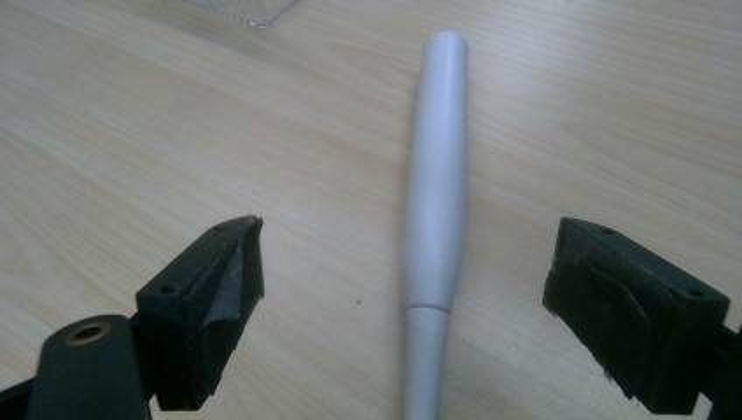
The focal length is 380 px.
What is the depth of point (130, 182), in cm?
18.8
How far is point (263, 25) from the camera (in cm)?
25.0
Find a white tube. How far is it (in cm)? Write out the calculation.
Pixel: (436, 189)
Endpoints: (406, 224), (463, 227)
Size in pixels = sqrt((463 - 406)^2 + (227 - 224)^2) = 57 px
Actual size: about 2.3 cm
Distance from the camera = focal length * actual size / size in pixels = 380 * 2.3 / 57 = 15.3 cm
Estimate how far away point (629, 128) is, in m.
0.20
